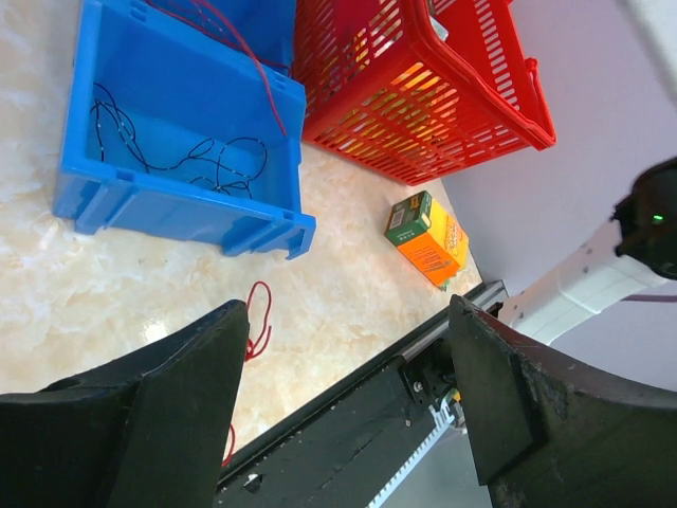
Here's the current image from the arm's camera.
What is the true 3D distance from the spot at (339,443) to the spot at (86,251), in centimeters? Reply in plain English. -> About 32.4cm apart.
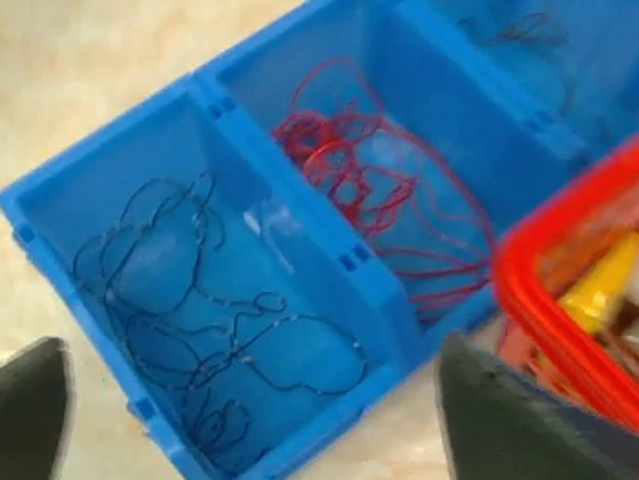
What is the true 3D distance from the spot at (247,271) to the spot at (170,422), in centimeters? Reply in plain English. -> About 16.7cm apart.
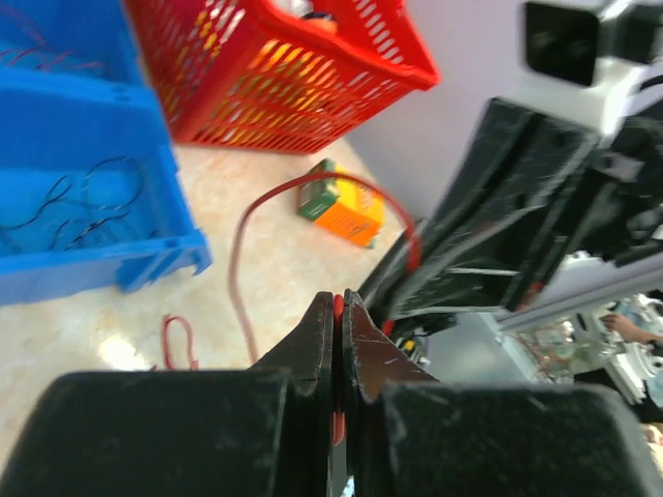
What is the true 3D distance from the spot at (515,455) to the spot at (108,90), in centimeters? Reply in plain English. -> About 40.6cm apart.
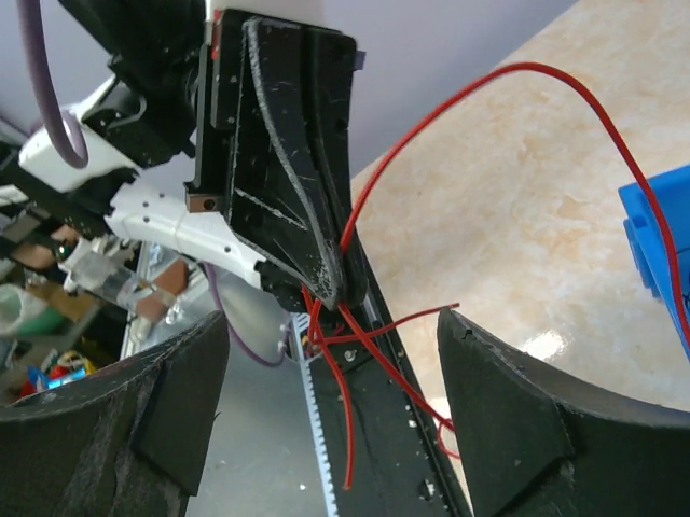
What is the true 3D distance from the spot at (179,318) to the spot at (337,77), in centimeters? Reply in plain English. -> About 76.7cm apart.
